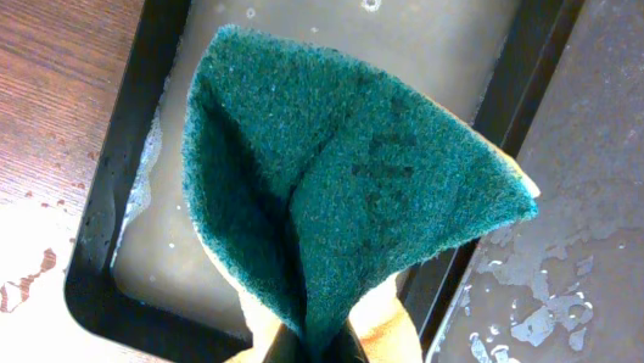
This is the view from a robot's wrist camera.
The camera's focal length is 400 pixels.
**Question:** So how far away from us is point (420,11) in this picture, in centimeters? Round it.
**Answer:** Looking through the camera, point (420,11) is about 23 centimeters away.

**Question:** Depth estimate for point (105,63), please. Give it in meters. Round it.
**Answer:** The camera is separated from point (105,63) by 0.23 meters.

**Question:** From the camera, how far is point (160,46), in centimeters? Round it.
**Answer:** Point (160,46) appears at a camera distance of 23 centimeters.

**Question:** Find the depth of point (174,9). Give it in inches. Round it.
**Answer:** Looking through the camera, point (174,9) is about 9 inches away.

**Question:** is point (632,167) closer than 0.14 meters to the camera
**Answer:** No

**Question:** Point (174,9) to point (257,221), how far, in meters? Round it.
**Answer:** Point (257,221) lies at a distance from point (174,9) of about 0.18 meters.

